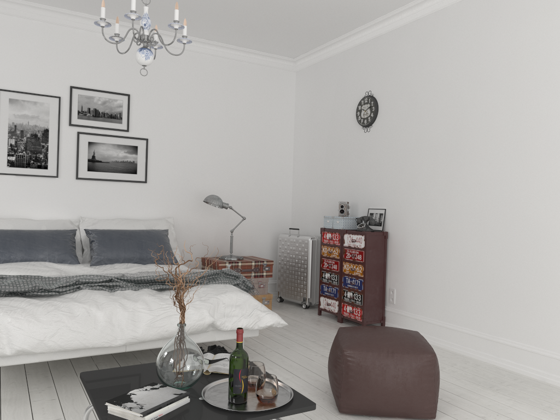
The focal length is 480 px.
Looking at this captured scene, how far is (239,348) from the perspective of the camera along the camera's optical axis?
2011mm

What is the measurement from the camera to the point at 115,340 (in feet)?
9.46

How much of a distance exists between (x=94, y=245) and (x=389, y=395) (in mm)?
3083

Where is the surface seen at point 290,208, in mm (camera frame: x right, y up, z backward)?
(130, 18, -6245)

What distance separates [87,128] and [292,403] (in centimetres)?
397

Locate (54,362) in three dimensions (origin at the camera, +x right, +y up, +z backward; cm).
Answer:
(-157, -107, -339)

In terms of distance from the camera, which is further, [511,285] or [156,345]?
[511,285]

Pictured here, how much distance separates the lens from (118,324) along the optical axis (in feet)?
9.60

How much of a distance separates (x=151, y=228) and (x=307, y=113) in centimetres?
237

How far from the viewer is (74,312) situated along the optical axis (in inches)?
113

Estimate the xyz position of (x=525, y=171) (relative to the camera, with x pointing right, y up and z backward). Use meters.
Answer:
(1.76, 0.27, -3.49)

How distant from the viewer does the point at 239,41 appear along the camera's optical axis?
5553mm

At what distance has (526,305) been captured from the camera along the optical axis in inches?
136

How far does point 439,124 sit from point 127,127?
318 centimetres

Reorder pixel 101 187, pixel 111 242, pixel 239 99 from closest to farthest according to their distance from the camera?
pixel 111 242, pixel 101 187, pixel 239 99

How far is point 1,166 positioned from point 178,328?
344cm

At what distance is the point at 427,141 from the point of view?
4.30 m

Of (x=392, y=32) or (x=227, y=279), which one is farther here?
(x=392, y=32)

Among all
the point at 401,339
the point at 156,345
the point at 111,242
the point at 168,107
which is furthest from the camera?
the point at 168,107

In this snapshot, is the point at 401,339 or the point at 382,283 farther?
the point at 382,283

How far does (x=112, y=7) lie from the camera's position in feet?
15.5

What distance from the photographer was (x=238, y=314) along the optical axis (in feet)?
10.8

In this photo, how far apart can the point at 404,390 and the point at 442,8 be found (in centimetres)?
321
